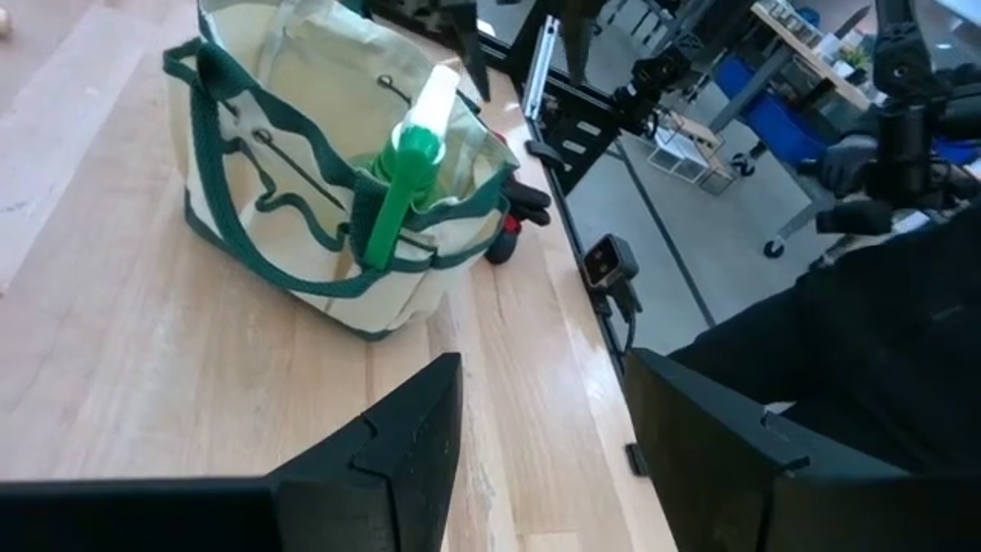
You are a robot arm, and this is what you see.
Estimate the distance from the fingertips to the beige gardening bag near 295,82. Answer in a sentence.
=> From the end effector fingertips to the beige gardening bag near 295,82 it is 0.313 metres.
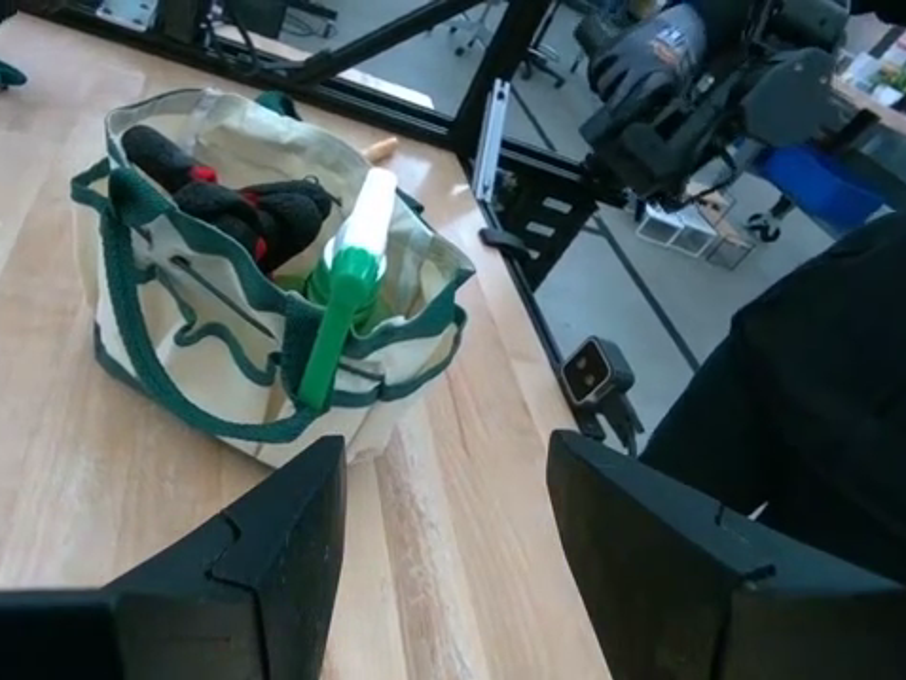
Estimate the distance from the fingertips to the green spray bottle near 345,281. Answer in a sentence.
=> From the end effector fingertips to the green spray bottle near 345,281 it is 0.106 metres.
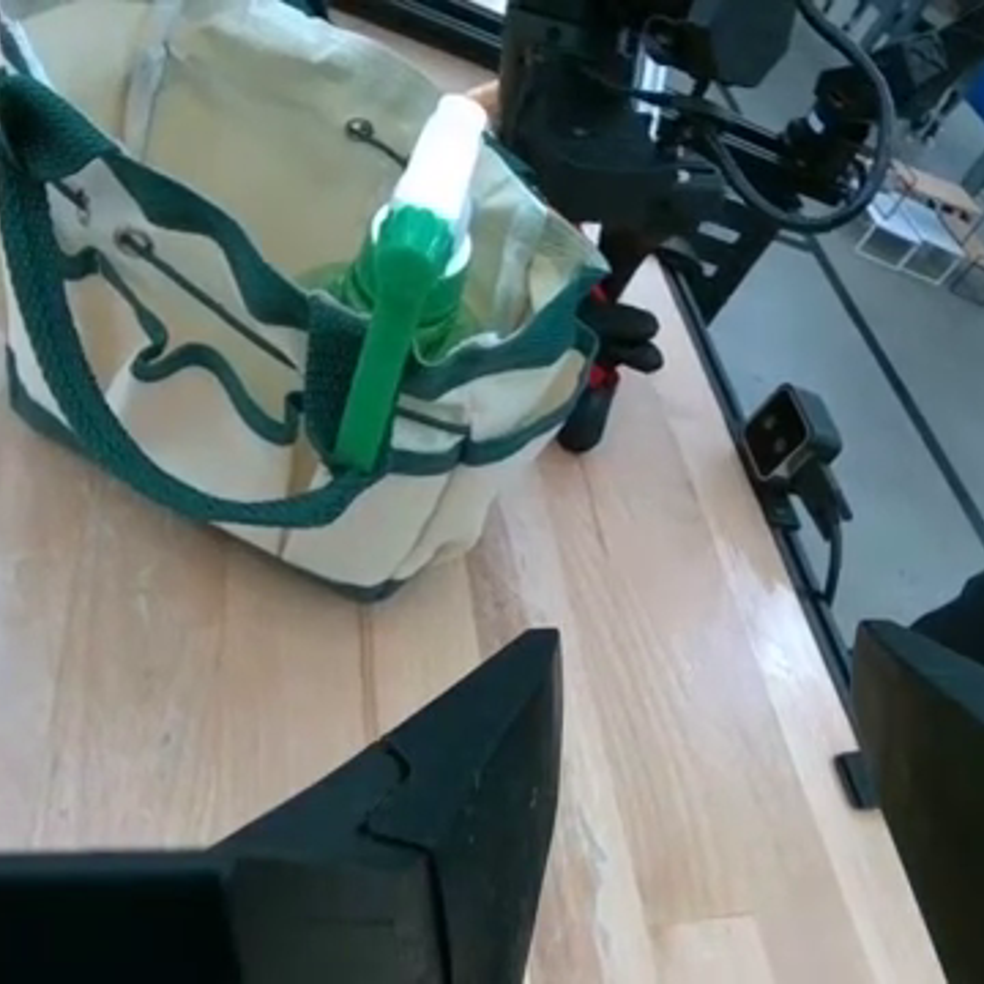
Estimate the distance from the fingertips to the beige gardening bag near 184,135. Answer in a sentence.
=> From the end effector fingertips to the beige gardening bag near 184,135 it is 0.319 metres.
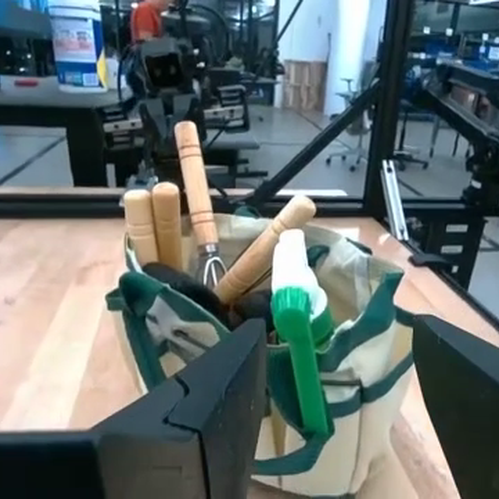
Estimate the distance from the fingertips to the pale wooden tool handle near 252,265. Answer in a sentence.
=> From the end effector fingertips to the pale wooden tool handle near 252,265 it is 0.182 metres.
